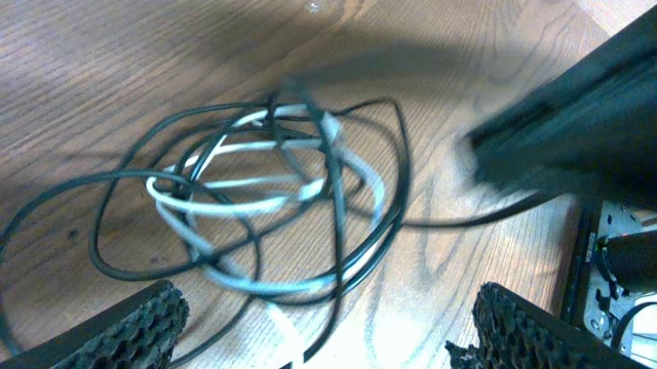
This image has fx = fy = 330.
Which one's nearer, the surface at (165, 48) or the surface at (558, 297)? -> surface at (165, 48)
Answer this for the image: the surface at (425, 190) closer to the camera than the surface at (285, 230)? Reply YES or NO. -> NO
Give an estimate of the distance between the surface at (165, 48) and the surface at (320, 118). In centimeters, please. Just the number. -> 15.3
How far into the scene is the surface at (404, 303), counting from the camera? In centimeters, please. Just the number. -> 29.7
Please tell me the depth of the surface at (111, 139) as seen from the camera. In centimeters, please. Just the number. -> 25.2
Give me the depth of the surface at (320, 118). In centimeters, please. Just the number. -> 33.3
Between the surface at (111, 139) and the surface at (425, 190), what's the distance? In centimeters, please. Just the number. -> 28.8
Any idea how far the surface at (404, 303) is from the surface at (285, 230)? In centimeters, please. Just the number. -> 12.6
